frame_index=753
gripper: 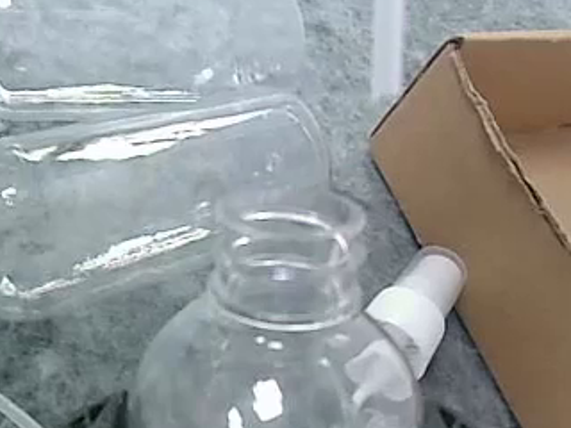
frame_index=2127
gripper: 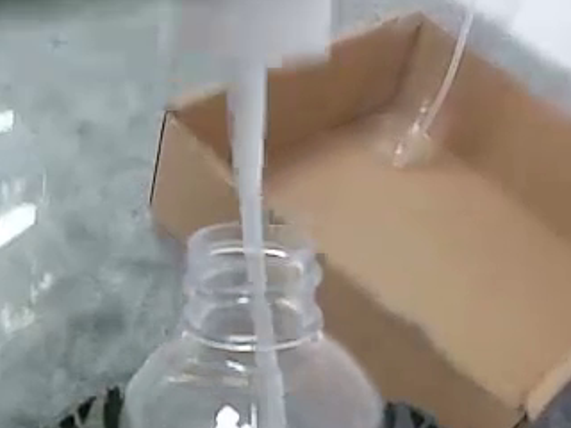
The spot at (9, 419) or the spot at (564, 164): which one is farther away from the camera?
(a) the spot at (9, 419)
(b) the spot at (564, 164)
(b) the spot at (564, 164)
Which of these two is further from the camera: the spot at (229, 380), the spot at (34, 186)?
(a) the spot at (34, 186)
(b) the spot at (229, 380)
(a) the spot at (34, 186)
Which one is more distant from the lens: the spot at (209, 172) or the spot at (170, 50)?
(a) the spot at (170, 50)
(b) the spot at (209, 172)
(a) the spot at (170, 50)
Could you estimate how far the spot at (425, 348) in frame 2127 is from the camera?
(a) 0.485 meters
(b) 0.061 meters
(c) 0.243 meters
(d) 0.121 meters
(c) 0.243 meters
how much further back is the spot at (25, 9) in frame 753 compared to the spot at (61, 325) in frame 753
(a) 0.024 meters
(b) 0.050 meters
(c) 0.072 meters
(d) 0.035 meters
(b) 0.050 meters
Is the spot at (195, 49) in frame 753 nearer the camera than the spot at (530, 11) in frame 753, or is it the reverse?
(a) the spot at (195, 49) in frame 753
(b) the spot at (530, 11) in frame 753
(a) the spot at (195, 49) in frame 753
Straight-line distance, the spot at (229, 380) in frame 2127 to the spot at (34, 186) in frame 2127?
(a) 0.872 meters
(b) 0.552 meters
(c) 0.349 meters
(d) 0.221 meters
(d) 0.221 meters
